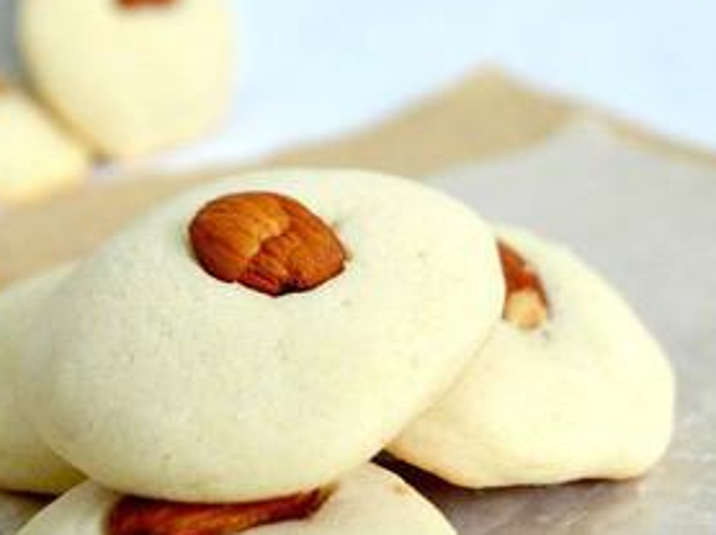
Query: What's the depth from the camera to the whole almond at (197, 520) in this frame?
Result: About 0.268 meters
